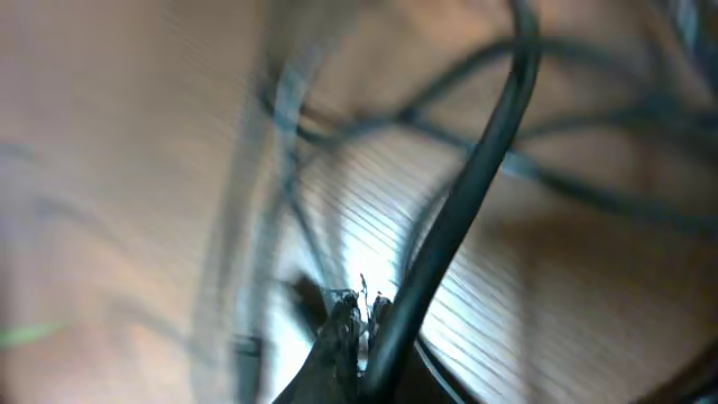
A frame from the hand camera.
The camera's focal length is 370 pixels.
distance camera the point at <588, 90>
(Unit: meters)
0.110
Could you estimate how far the point at <539, 20> is from the camera? (Unit: meters)
0.114
please estimate depth for the point at <432, 219>
(Unit: meters)
0.131
Does the point at <258, 119> or the point at <150, 388> sit farther from the camera?
point at <150, 388>
What's the spatial distance between the point at <432, 219> and the point at <588, 90>? (Unit: meters)
0.063
How far does the point at <645, 386> lie from the point of view of this shot? (Unit: meters)
0.106
How far is the point at <576, 176> from where the picture was taken? (Unit: meters)
0.112
